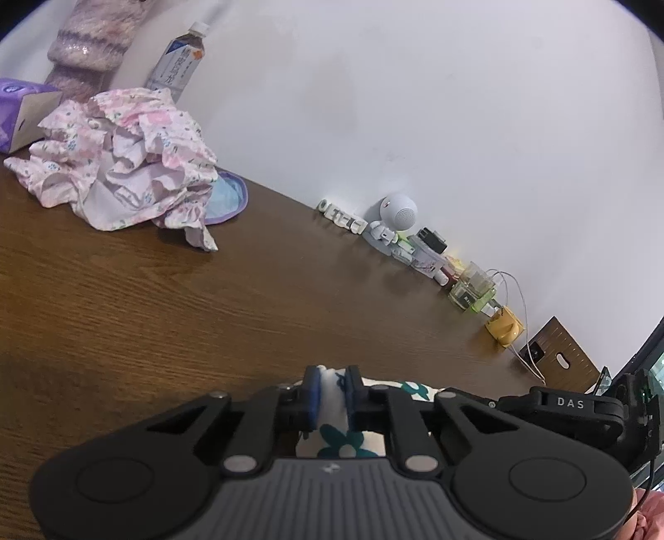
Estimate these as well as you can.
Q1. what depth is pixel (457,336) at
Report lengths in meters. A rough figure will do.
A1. approx. 0.55 meters

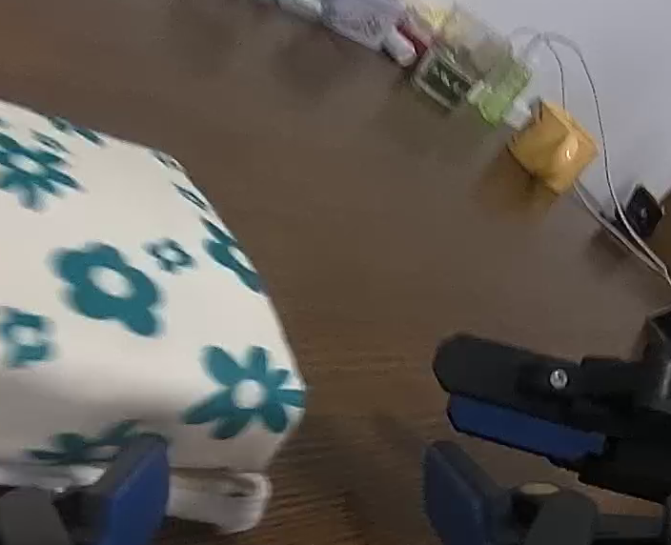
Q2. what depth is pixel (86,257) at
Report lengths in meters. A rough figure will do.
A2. approx. 0.18 meters

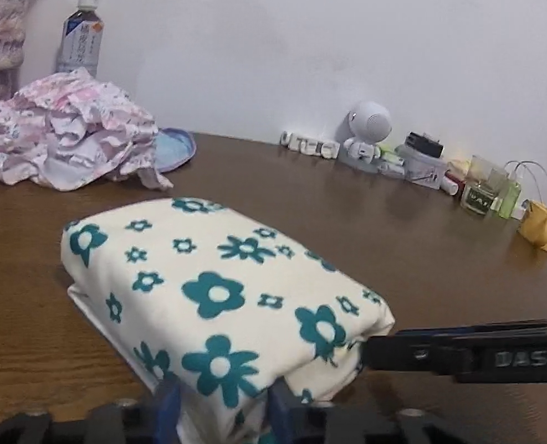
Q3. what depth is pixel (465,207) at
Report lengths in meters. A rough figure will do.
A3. approx. 0.79 meters

